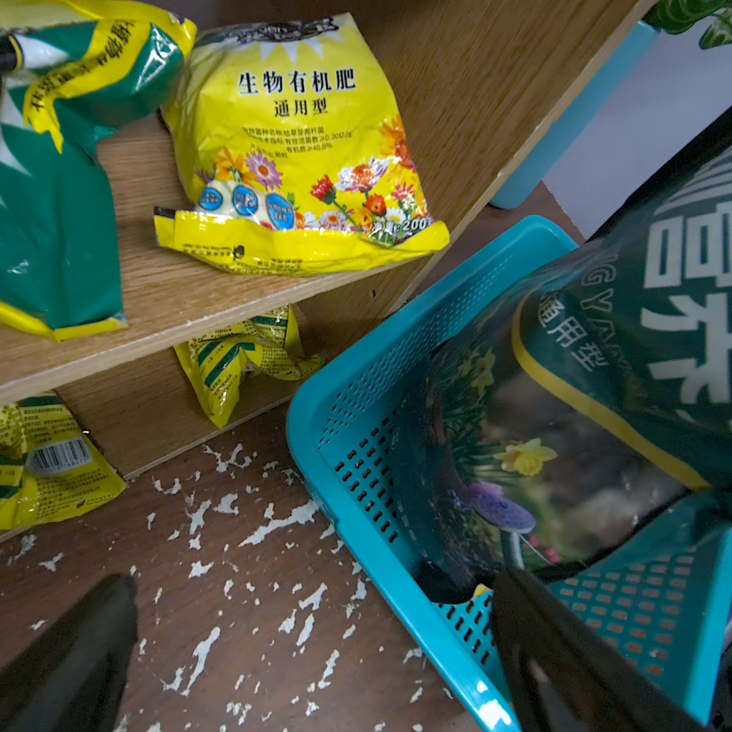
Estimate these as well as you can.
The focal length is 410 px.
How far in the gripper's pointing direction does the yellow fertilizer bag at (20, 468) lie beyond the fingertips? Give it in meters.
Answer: around 0.086 meters
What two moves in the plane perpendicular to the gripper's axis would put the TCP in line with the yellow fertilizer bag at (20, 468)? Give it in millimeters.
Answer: left: 133 millimeters, then down: 40 millimeters
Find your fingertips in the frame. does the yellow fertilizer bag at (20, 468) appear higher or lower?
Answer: higher
